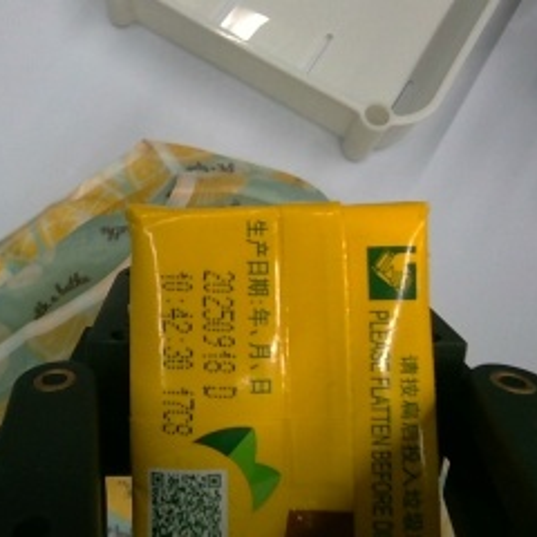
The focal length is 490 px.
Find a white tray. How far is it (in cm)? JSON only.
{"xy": [356, 61], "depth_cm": 29.1}
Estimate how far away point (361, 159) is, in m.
0.270
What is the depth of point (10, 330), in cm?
18.6
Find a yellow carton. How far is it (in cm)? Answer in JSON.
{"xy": [285, 441], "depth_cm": 7.1}
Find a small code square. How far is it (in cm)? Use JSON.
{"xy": [189, 493], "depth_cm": 7.1}
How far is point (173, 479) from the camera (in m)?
0.071
